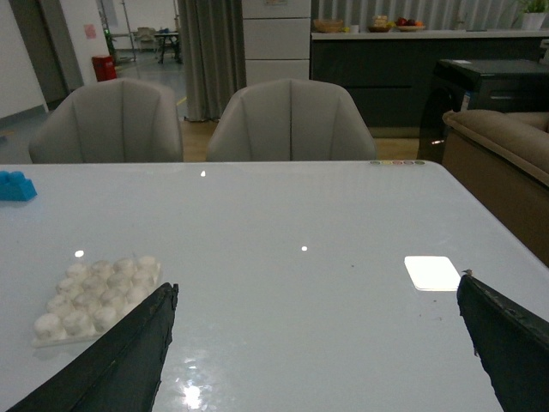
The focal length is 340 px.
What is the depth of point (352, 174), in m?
0.82
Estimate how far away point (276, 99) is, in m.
0.97
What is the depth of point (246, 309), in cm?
44.6
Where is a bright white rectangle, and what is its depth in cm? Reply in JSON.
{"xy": [431, 272], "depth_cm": 50.8}
